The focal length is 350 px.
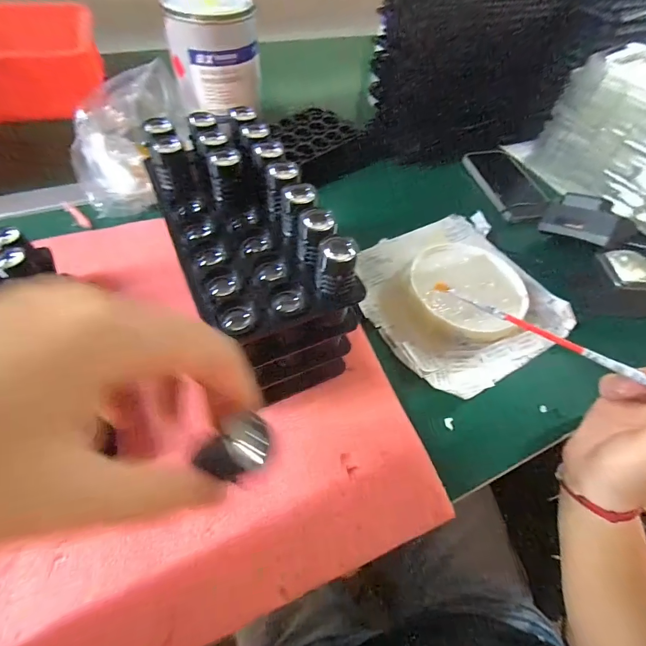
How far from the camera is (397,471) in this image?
26.1 centimetres

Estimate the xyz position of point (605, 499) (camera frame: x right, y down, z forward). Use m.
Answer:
(0.215, 0.135, 0.268)

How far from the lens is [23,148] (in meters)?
0.499

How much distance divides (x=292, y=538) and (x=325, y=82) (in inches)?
25.55

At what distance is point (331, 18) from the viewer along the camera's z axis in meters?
1.168

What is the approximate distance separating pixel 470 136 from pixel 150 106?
44.2 centimetres

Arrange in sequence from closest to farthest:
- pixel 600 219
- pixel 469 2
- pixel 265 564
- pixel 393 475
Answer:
pixel 265 564
pixel 393 475
pixel 600 219
pixel 469 2

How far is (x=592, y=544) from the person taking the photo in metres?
0.287

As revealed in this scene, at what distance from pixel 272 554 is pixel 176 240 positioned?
0.707 feet

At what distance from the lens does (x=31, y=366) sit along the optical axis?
0.285 metres

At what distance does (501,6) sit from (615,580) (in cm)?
62.5

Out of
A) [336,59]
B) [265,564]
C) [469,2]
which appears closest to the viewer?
[265,564]

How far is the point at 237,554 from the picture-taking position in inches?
8.82

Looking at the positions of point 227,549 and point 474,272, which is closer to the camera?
point 227,549

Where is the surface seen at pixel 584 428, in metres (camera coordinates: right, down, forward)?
(0.219, 0.088, 0.295)

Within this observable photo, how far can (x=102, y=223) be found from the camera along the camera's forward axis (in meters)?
0.400

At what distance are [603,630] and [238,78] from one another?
659mm

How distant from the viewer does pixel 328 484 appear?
0.833 ft

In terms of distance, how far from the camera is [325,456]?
0.264m

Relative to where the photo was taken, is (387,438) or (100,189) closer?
(387,438)

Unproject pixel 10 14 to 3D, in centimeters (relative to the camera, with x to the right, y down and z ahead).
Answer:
(-42.1, -41.5, 47.2)

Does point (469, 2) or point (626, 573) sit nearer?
point (626, 573)

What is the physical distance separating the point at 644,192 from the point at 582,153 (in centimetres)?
9.0
